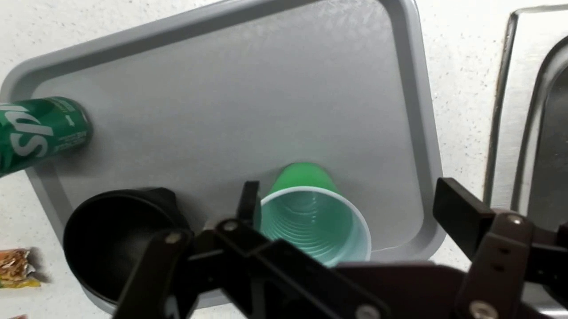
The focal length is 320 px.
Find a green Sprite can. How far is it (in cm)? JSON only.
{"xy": [46, 127], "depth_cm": 27.9}
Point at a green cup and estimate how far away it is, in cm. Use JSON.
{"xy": [310, 216], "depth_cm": 34.5}
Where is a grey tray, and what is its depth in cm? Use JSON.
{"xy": [247, 87], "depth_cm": 31.9}
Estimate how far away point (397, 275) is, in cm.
8.9
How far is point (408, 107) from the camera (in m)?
0.31
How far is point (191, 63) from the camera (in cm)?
31.6
